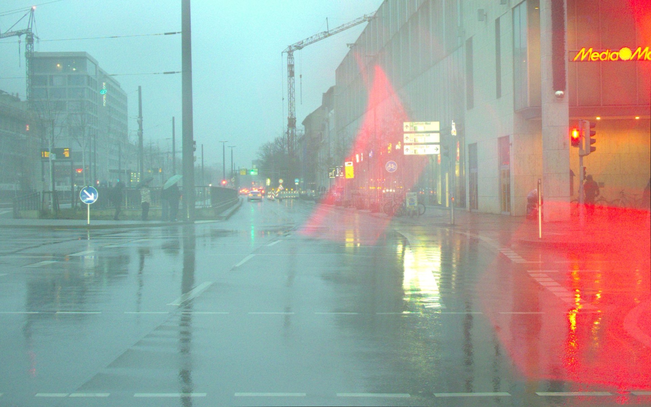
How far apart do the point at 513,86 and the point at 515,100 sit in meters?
3.64

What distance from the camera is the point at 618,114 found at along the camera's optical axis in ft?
160

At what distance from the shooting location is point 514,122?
5273 centimetres

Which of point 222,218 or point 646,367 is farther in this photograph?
point 222,218

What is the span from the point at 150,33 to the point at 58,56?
3.17 m

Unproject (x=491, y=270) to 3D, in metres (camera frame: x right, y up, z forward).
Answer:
(8.20, -3.43, 56.76)

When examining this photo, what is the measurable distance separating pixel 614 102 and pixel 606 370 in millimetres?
40698

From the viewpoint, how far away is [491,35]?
5765 centimetres

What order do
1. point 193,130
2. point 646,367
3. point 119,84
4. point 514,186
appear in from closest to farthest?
point 646,367 < point 119,84 < point 193,130 < point 514,186

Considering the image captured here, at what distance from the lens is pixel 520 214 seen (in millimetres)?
51571

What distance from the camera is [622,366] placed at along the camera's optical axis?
31.1 ft

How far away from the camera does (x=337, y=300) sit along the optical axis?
56.9 meters

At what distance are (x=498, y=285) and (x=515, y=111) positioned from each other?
29.0 feet

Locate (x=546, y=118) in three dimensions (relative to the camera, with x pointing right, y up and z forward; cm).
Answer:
(970, 349, 5062)

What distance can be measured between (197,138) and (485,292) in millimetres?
18227

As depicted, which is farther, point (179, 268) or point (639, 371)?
point (179, 268)

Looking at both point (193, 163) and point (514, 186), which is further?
point (514, 186)

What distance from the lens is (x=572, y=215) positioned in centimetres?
4503

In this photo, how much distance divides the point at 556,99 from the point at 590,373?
36.8 metres

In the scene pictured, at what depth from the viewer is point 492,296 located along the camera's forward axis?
2228 inches

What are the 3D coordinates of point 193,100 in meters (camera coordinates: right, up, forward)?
(-5.11, 3.86, 45.67)

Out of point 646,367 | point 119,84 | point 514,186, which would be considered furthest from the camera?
point 514,186

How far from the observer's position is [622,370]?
938 centimetres
